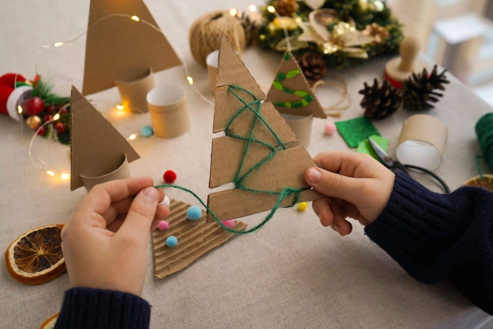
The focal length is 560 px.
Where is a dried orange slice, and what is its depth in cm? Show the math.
Position in the image: (36, 255)
Opposite edges: (12, 276), (62, 226)
Size in pixels = √((62 - 12)² + (276 - 226)²) = 71 px
Physical size ≈ 6.6 cm
Distance = focal length × physical size / size in pixels = 560 × 6.6 / 71 = 52.1 cm
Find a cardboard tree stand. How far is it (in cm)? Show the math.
Position in the image: (236, 147)
Opposite edges: (224, 37), (265, 210)
Size in pixels = √((265 - 224)² + (210 - 37)²) = 178 px
Physical size ≈ 14.7 cm
Distance = focal length × physical size / size in pixels = 560 × 14.7 / 178 = 46.2 cm
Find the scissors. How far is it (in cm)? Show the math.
Position in the image: (402, 166)
Opposite edges: (366, 139), (449, 188)
Size in pixels = √((449 - 366)² + (188 - 139)²) = 96 px
Physical size ≈ 10.2 cm
Distance = focal length × physical size / size in pixels = 560 × 10.2 / 96 = 59.5 cm
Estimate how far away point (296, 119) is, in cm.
59.9
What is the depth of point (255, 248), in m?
0.527
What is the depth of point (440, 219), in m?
0.479
